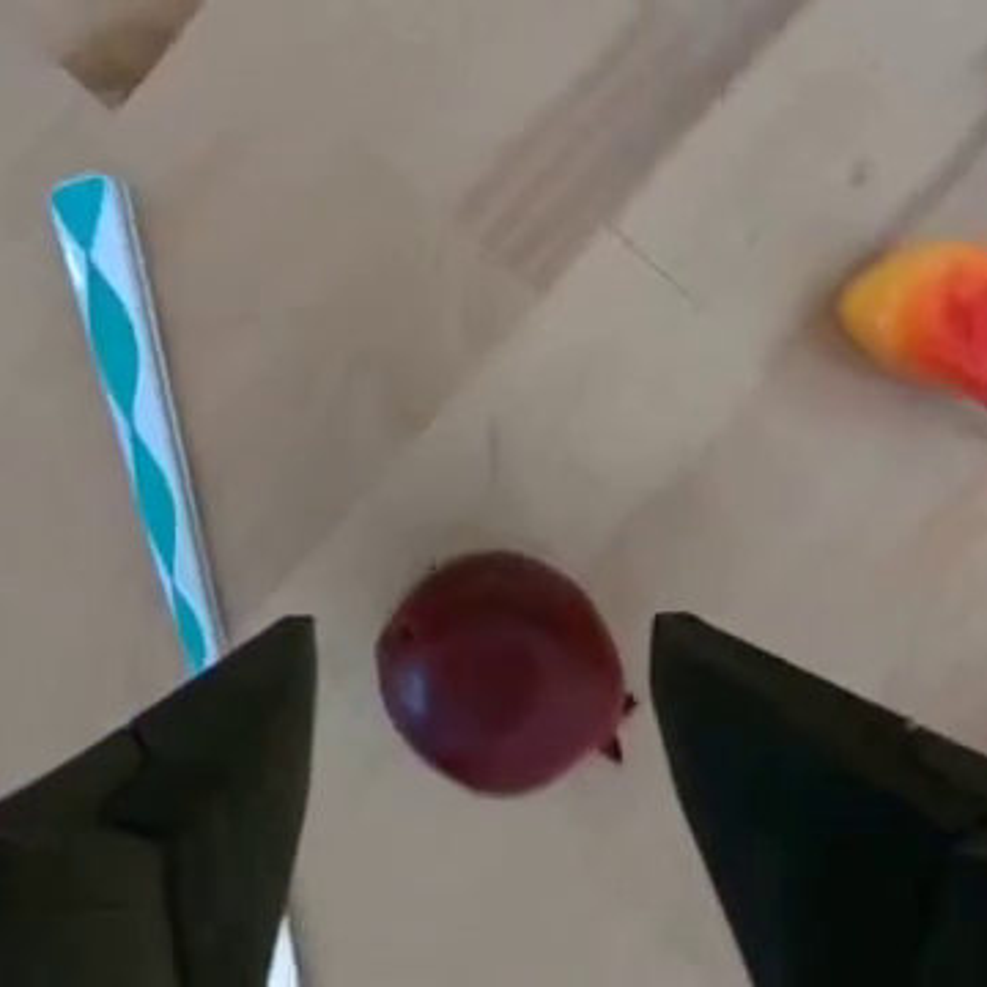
What's the grasp width for the dark red fruit? No need to be exact.
=> I'd put it at 5 centimetres.
Calculate the distance from the dark red fruit located at (500, 673) to the pen located at (132, 407). No need to be exact.
=> The distance is about 10 centimetres.
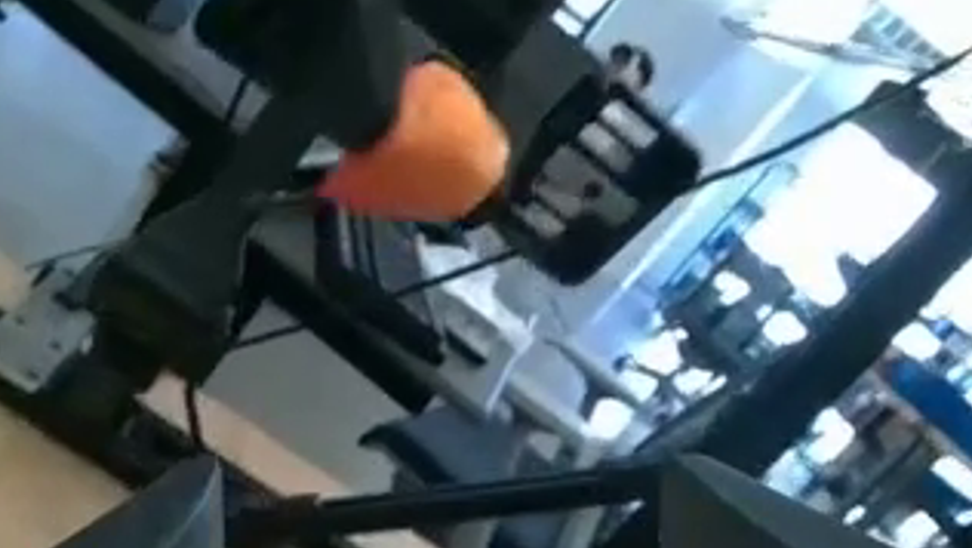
What's the grasp width for the orange fruit? No need to be exact.
=> I'd put it at 3 centimetres.
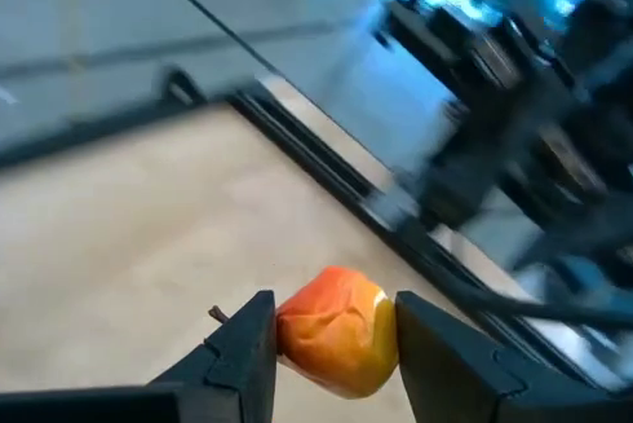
What's the grasp width for the small orange fruit? No need to be exact.
=> I'd put it at 3 centimetres.
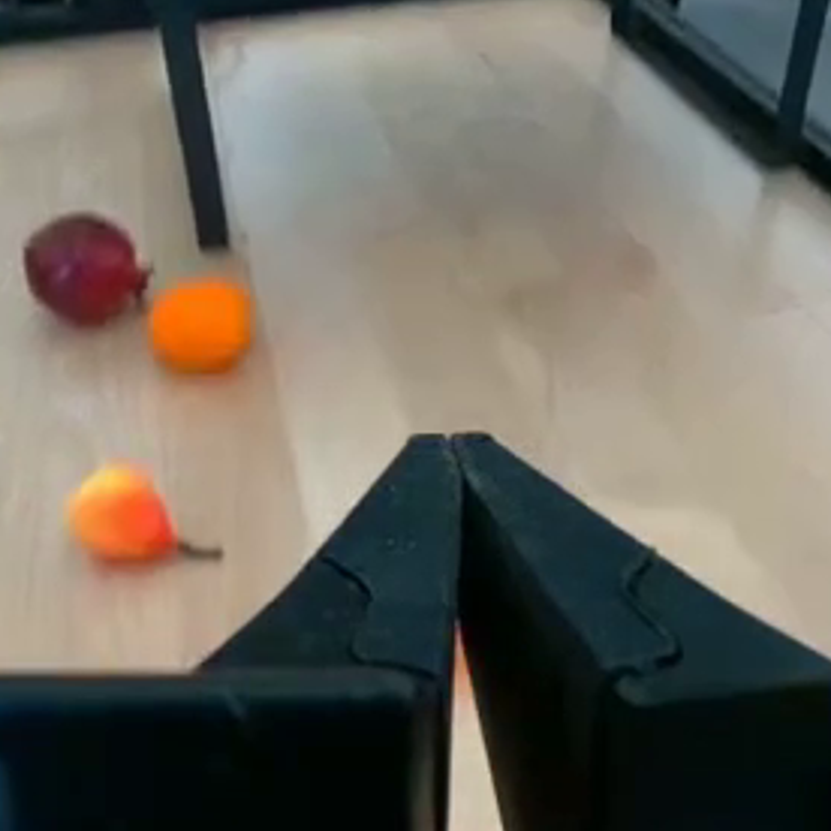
What's the grasp width for the red ball? No need to be exact.
=> I'd put it at 5 centimetres.
